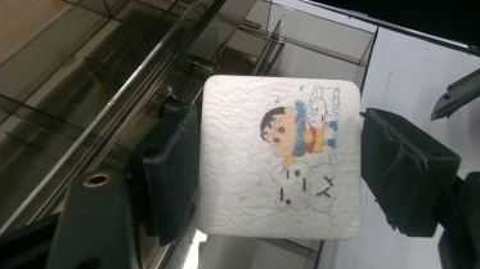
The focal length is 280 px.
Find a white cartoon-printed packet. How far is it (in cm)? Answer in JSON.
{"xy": [281, 157], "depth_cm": 9.2}
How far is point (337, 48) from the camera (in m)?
0.21
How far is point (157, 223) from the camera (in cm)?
7.8
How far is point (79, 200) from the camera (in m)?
0.07
